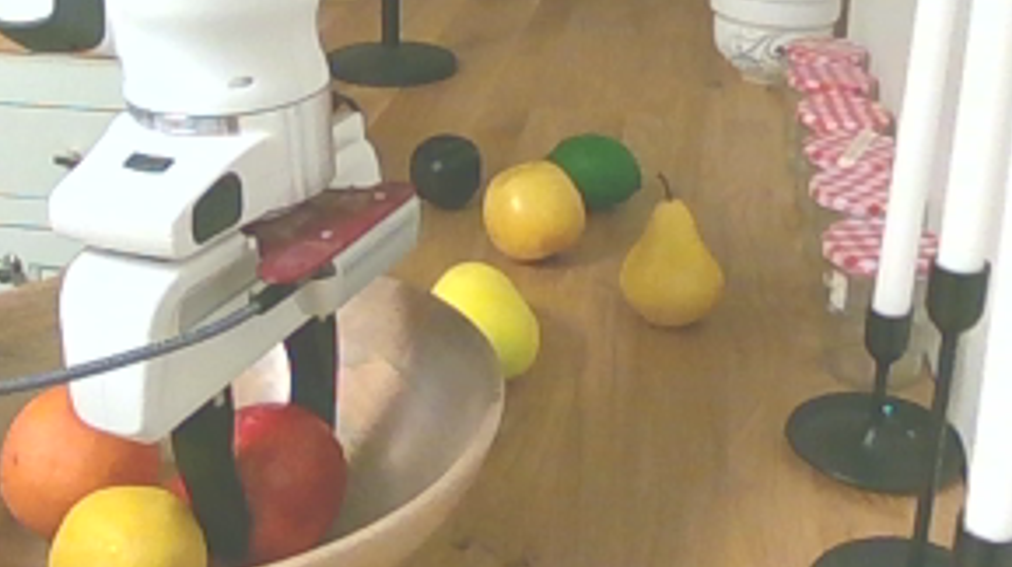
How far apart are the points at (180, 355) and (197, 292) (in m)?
0.027
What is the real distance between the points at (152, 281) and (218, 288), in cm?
5.6
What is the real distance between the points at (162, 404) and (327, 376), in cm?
13.7
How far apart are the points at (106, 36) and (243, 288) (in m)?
0.123
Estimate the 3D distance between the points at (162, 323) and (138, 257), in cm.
3.0
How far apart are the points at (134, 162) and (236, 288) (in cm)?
7.5
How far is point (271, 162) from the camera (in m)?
0.569
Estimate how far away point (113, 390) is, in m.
0.541
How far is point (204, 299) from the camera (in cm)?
57.8
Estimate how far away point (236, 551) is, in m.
0.631
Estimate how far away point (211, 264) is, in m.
0.575
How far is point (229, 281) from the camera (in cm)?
59.2
